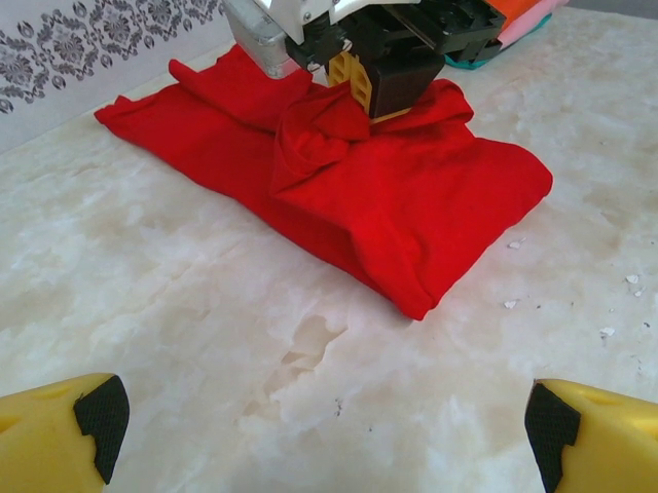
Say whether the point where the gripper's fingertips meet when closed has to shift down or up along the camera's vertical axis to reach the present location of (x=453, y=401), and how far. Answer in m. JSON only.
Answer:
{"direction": "down", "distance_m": 0.048}

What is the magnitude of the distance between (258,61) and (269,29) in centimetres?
2.1

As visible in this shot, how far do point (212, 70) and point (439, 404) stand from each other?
0.46 meters

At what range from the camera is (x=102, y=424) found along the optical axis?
0.281 ft

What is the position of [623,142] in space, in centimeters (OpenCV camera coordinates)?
(26.1, -9.3, 34.6)

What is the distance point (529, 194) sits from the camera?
28.5 centimetres

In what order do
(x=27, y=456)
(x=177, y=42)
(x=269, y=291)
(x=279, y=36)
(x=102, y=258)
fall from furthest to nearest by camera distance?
(x=177, y=42), (x=102, y=258), (x=269, y=291), (x=279, y=36), (x=27, y=456)

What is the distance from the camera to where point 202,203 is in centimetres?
35.1

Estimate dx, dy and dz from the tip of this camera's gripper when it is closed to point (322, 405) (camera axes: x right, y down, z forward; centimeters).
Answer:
(-0.1, 5.3, 13.3)

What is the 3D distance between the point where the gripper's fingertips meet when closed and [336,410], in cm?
14.1

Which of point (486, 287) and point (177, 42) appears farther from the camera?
point (177, 42)

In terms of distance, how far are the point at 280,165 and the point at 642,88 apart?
0.39 meters

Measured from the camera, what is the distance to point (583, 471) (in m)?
0.07

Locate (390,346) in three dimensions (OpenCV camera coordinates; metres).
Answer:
(0.041, 0.059, 0.245)

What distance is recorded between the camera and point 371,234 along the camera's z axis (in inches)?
9.76

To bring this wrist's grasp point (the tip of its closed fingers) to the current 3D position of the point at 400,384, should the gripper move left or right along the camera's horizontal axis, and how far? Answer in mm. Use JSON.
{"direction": "right", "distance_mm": 44}

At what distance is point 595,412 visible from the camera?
2.88 inches

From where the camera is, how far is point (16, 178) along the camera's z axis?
0.41 metres

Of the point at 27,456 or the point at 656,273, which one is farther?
the point at 656,273

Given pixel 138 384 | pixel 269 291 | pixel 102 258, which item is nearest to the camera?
pixel 138 384

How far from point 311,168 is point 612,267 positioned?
0.21 meters

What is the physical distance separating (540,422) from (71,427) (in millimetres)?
97

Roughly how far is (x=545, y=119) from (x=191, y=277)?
34.9cm

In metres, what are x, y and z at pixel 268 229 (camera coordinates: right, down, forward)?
(-0.042, -0.016, 0.322)

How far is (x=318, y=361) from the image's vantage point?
0.24 metres

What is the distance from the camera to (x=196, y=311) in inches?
10.90

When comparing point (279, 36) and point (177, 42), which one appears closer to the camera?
point (279, 36)
